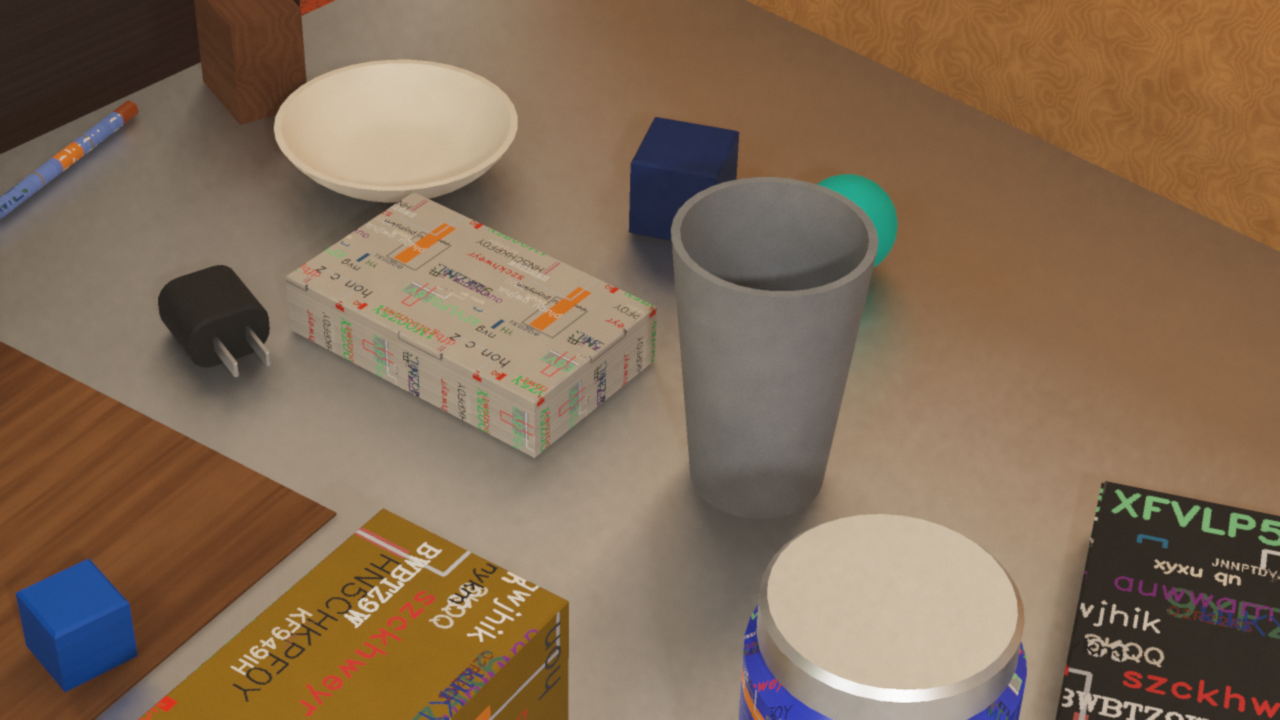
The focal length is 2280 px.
From the lens, pixel [514, 107] is about 953 mm away.
The camera is separated from the bowl located at [396, 129] by 970 mm.
The charger located at [215, 317] lies at a distance from the bowl located at [396, 129] of about 167 mm.
Of the block located at [77, 624] and the charger located at [215, 317], nearest the camera position is the block.
The distance from the cup located at [765, 340] to the block located at [77, 624] is 233 mm.
From pixel [815, 535] to pixel [1180, 226] it is 392 mm.
The estimated distance from pixel [698, 371] to pixel [393, 92] is 282 mm.
